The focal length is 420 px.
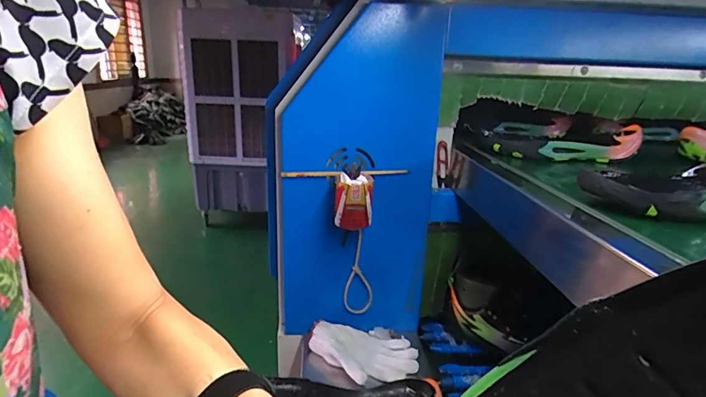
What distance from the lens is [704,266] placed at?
0.466ft

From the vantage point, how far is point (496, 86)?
805 mm

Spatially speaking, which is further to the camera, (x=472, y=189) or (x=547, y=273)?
(x=472, y=189)

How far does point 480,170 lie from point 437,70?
20.1cm

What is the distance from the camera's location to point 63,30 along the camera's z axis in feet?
0.711

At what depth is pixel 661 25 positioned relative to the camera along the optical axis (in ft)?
2.713

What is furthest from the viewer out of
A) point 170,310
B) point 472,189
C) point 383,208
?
point 383,208

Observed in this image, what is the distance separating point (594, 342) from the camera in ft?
0.531

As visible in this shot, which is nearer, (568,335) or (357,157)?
(568,335)

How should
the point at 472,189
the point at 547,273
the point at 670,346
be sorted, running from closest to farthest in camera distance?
the point at 670,346, the point at 547,273, the point at 472,189

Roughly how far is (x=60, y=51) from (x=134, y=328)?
0.643 ft

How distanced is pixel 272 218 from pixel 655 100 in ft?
2.584

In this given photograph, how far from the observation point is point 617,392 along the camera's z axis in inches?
5.97

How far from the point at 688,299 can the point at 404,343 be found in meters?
0.711

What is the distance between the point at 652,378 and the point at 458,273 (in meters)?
0.762

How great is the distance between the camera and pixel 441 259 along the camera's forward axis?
87.5 cm

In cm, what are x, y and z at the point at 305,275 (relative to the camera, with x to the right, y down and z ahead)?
(-9.5, 15.4, 84.4)

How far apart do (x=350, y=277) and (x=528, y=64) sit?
52.3 cm

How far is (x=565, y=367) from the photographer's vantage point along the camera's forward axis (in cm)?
16.5

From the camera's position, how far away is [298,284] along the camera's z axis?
0.852m

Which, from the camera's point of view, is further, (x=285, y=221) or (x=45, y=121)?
(x=285, y=221)

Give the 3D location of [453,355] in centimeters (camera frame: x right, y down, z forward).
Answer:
(21.0, 32.8, 88.3)

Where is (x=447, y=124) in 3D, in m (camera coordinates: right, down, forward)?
(0.181, -0.141, 0.810)
